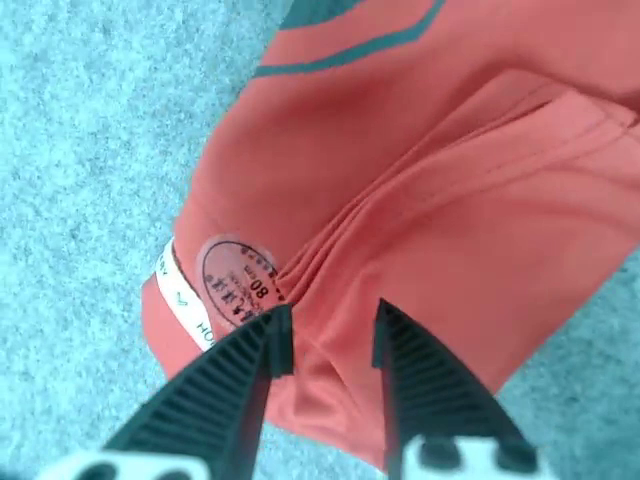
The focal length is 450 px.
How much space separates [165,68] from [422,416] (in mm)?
150

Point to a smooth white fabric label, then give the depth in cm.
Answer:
(186,300), 14.5 cm

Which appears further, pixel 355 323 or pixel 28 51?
pixel 28 51

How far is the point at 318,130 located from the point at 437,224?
0.05 meters

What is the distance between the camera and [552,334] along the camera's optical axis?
5.77 inches

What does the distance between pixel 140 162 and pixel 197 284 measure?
64 millimetres

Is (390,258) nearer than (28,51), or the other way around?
(390,258)

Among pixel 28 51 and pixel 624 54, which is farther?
pixel 28 51

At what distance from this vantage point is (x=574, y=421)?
0.16 m

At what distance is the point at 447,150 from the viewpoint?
0.14 meters

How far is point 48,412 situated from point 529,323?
20.6cm

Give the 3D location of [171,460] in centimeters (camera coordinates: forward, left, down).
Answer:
(7.5, 2.4, 3.6)

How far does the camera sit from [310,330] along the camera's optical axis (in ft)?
0.49

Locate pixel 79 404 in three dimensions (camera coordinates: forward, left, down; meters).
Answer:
(0.202, 0.106, 0.073)

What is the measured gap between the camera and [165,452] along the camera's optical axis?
0.08 metres

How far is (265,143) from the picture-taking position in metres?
0.14

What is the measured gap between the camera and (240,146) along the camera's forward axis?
14.0cm

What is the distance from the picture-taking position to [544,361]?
160 millimetres
